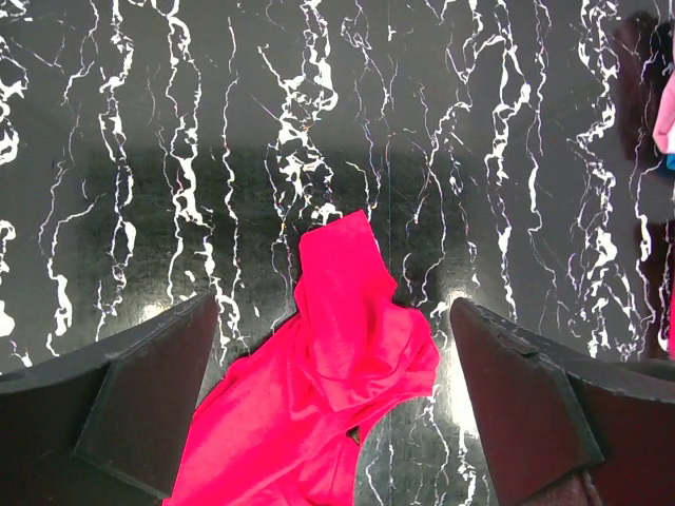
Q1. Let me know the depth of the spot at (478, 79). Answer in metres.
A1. Approx. 0.435 m.

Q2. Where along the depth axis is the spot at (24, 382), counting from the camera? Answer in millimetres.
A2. Approx. 71 mm.

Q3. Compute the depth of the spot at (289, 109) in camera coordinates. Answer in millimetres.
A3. Approx. 399 mm.

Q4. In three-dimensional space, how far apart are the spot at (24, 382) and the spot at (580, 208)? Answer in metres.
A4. Approx. 0.506 m.

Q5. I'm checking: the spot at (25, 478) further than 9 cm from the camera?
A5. No.

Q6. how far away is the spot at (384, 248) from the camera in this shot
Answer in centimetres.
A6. Approx. 41.2 cm.

